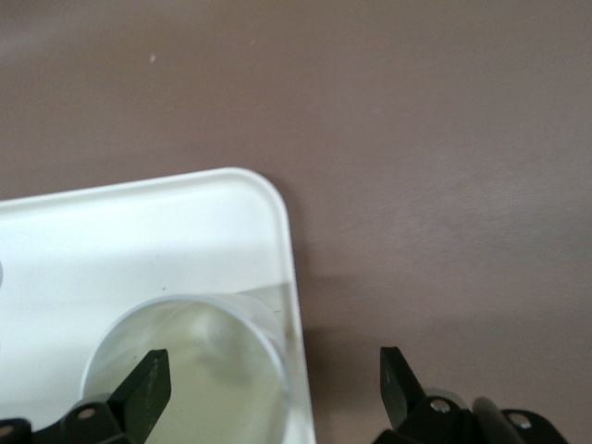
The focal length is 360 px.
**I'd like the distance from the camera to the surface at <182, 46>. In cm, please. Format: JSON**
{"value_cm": 22.4}

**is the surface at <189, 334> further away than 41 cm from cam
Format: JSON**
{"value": false}

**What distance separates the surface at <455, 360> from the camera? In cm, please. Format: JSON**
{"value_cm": 20.2}

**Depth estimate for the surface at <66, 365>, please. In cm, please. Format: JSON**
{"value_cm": 21.4}

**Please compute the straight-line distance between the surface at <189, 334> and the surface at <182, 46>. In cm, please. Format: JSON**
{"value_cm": 17.7}

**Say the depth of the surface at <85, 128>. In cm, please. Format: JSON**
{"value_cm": 22.5}

